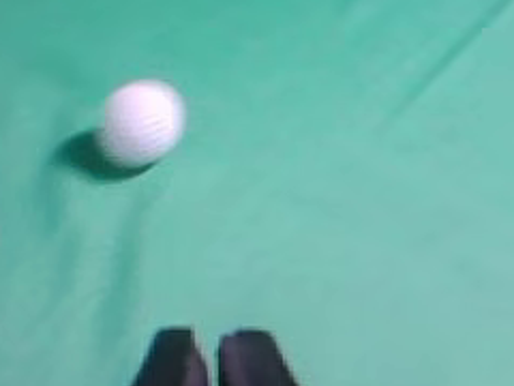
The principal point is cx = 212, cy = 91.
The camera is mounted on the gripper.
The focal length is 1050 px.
**Question:** With axes x right, y up, z backward, give the vector in cm that goes from the camera to the dimpled white ball.
**Answer:** -3.2, -1.0, -50.0

